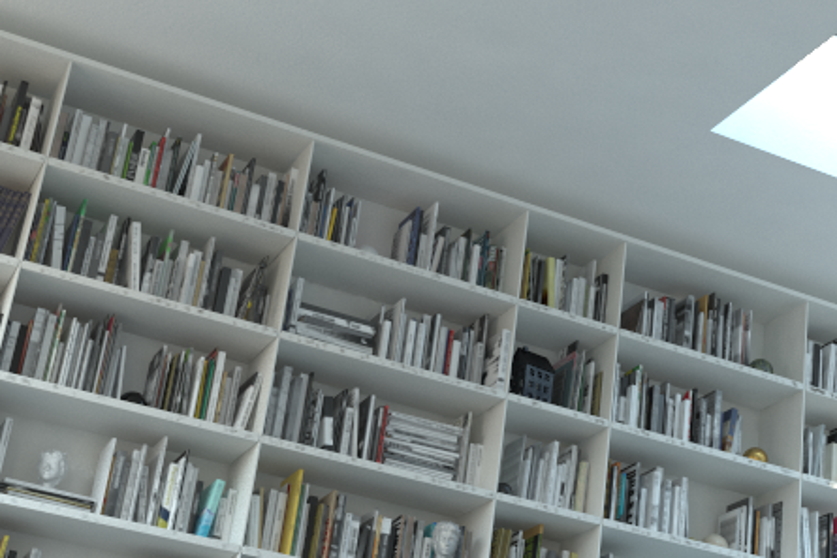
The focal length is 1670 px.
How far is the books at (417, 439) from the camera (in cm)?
584.6
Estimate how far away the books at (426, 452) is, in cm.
583.3
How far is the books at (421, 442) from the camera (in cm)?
584.0
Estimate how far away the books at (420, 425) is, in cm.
587.0
